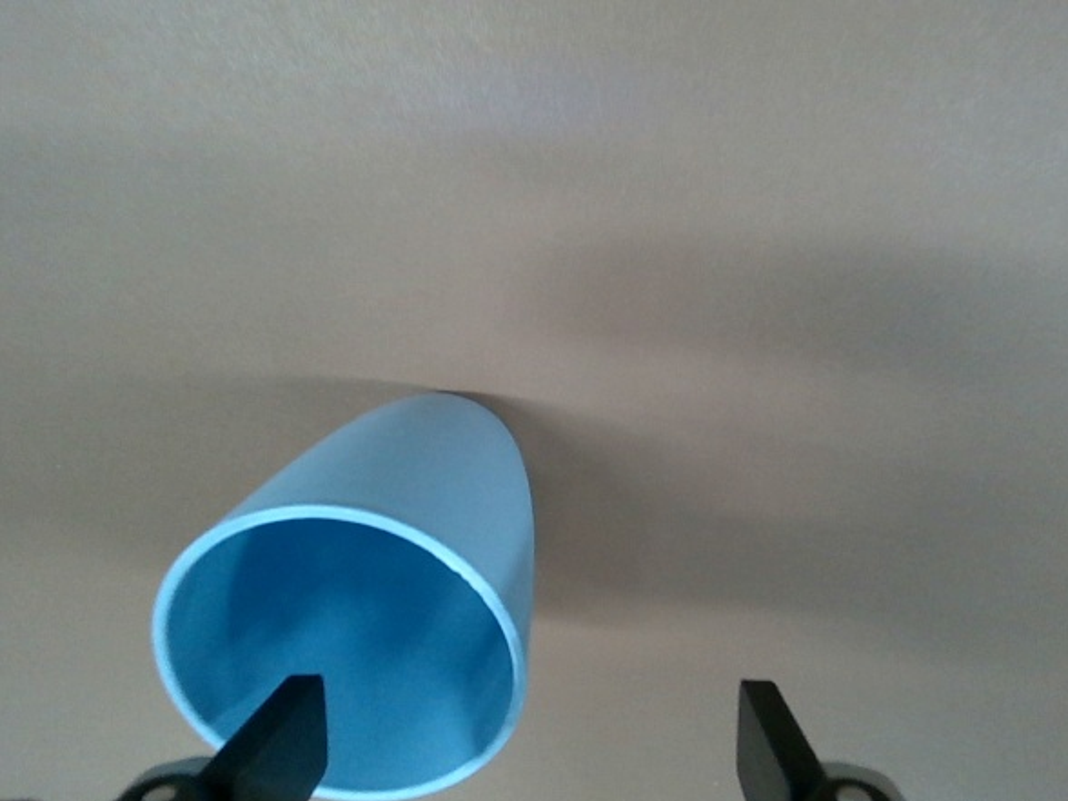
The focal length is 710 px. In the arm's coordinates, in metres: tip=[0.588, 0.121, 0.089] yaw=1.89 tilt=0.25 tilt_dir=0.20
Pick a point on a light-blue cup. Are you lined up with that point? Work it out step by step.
Light-blue cup: pixel (373, 567)
Spot straight below the gripper: (560, 517)
Offset right in the picture ~ -0.058 m
Offset up in the picture ~ -0.002 m
Picture right, in the arm's axes = (cos(yaw), sin(yaw)) = (cos(1.89), sin(1.89)) = (-0.314, 0.949)
Picture up, in the arm's axes = (-sin(yaw), cos(yaw)) = (-0.949, -0.314)
Move = offset right * picture right + offset up * picture up = -0.058 * (-0.314, 0.949) + (-0.002) * (-0.949, -0.314) = (0.020, -0.054) m
Goal = tip + move = (0.588, 0.121) + (0.020, -0.054) = (0.608, 0.067) m
Length of the move = sqrt(0.020**2 + (-0.054)**2) = 0.058 m
Lined up (within 0.02 m)? 0.058 >= 0.02, so no
